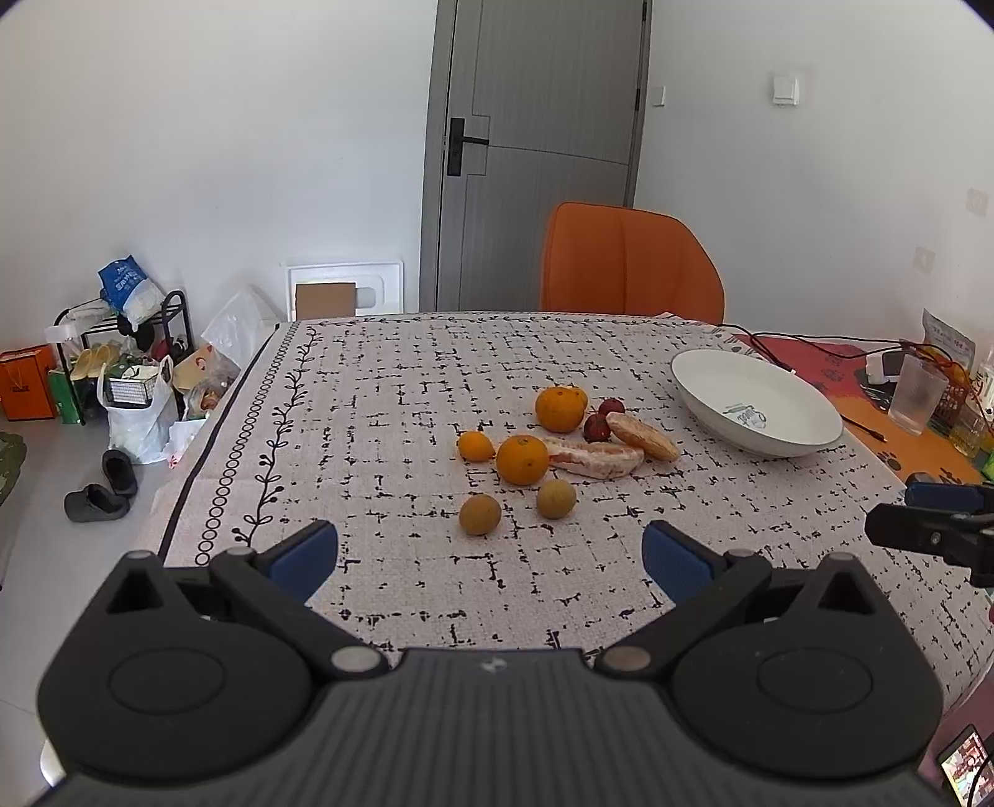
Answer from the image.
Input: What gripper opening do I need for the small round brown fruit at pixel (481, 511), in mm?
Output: 27 millimetres
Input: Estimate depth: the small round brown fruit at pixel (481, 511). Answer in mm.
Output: 289 millimetres
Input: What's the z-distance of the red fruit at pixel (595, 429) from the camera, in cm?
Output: 39.3 centimetres
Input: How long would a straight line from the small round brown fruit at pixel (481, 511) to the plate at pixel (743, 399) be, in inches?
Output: 14.3 inches
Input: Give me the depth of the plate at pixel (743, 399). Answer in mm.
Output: 482 millimetres
